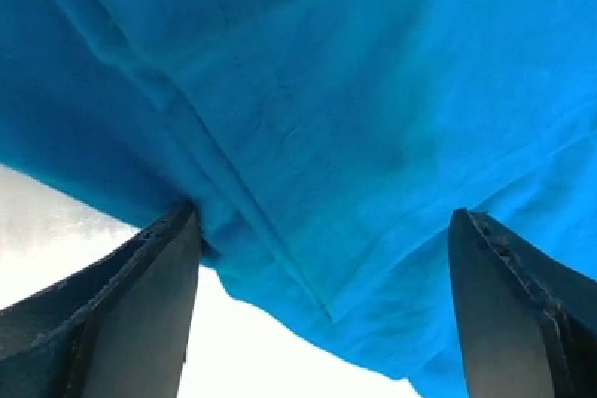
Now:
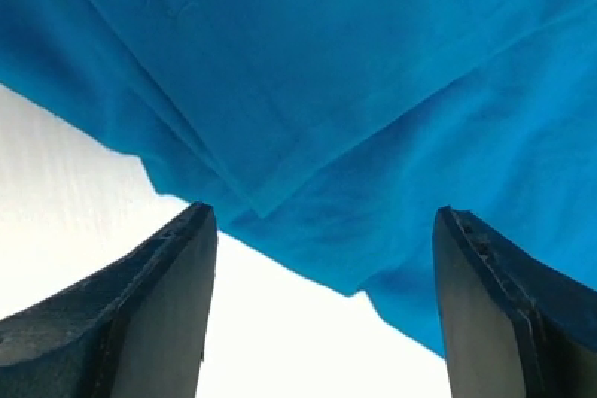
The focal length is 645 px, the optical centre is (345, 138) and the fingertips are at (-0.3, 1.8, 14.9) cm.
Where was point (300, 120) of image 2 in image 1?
[377, 227]
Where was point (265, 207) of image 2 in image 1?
[339, 312]
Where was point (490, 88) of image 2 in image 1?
[538, 184]
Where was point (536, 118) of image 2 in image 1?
[573, 209]
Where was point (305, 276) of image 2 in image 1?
[362, 366]
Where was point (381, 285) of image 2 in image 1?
[425, 368]
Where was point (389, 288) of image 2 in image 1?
[430, 369]
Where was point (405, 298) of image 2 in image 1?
[442, 376]
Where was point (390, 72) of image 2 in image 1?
[460, 178]
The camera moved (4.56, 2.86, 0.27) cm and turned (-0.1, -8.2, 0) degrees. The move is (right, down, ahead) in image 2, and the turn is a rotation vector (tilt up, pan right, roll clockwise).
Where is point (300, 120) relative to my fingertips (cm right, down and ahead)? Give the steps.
In image 1: (377, 227)
Lens distortion: small
With the camera's turn undone = (377, 227) rotated by (0.1, 8.2, 0) degrees = (471, 227)
Disparity in x = 471 - 300 = 171 px
Pixels from centre = 471 - 345 = 126 px
Depth = (focal length * move right - pixels from centre * move ahead) / disparity = (645 * 4.56 - 126 * 0.27) / 171 = (2941.2 - 34.02) / 171 = 2907.18 / 171 = 17.0 cm
Right of the camera = (x - centre x) * depth / focal length = (300 - 345) * 17.0 / 645 = -1.2 cm
Down from the camera = (y - centre y) * depth / focal length = (120 - 138) * 17.0 / 645 = -0.5 cm
Offset = (right, down, depth) - fingertips = (-1.2, -0.5, 17.0) - (-0.3, 1.8, 14.9) = (-0.9, -2.3, 2.1) cm
Would the fingertips close on that exact spot? no
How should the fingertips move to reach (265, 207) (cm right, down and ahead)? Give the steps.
In image 1: (339, 312)
Lens distortion: small
With the camera's turn undone = (339, 312) rotated by (0.1, 8.2, 0) degrees = (432, 312)
Disparity in x = 432 - 265 = 167 px
Pixels from centre = 432 - 345 = 87 px
Depth = (focal length * move right - pixels from centre * move ahead) / disparity = (645 * 4.56 - 87 * 0.27) / 167 = (2941.2 - 23.49) / 167 = 2917.71 / 167 = 17.5 cm
Right of the camera = (x - centre x) * depth / focal length = (265 - 345) * 17.5 / 645 = -2.2 cm
Down from the camera = (y - centre y) * depth / focal length = (207 - 138) * 17.5 / 645 = 1.9 cm
Offset = (right, down, depth) - fingertips = (-2.2, 1.9, 17.5) - (-0.3, 1.8, 14.9) = (-1.9, 0.1, 2.6) cm
Would the fingertips close on that exact spot? no
